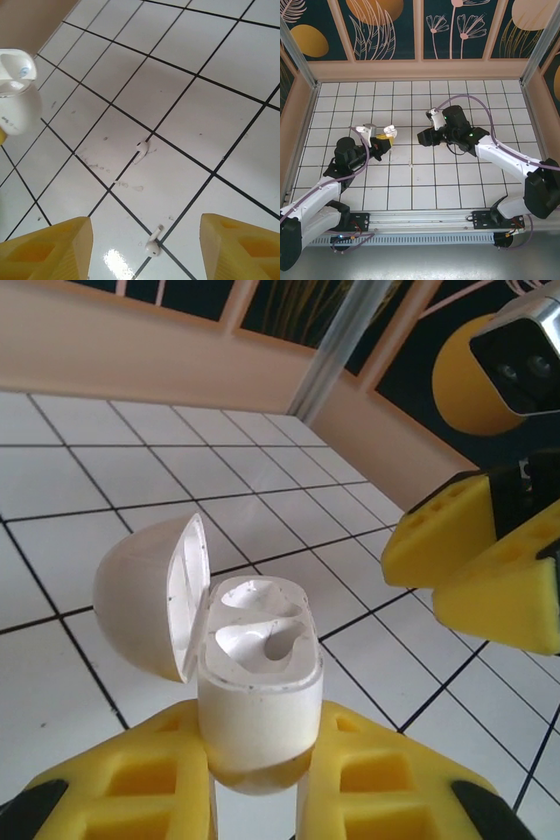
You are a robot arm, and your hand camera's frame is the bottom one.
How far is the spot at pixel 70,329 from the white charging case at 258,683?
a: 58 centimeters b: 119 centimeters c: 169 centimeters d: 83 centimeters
a: 58 centimeters
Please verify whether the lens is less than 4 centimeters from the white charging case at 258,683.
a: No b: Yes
a: No
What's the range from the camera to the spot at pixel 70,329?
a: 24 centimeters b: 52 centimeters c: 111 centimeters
b: 52 centimeters
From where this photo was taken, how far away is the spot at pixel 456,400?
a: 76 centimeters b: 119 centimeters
a: 76 centimeters
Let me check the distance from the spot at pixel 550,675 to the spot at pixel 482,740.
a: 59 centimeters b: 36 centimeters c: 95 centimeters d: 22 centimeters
d: 22 centimeters
